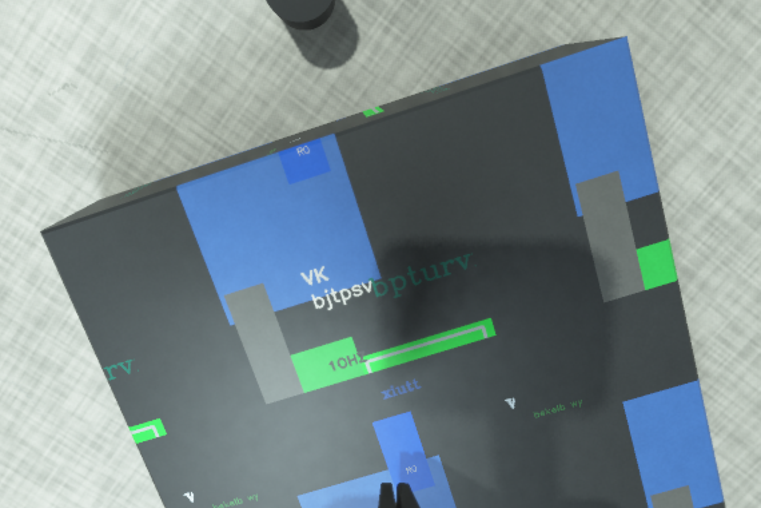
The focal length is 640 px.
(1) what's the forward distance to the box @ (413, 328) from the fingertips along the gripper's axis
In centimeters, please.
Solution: 3.0 centimeters
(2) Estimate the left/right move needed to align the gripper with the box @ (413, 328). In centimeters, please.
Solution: 0.6 centimeters to the right
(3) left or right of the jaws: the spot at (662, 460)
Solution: right
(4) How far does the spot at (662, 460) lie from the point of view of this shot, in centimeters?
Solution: 15.6 centimeters
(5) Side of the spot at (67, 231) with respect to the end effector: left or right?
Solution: left
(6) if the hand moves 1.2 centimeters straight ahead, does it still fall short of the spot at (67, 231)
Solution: yes
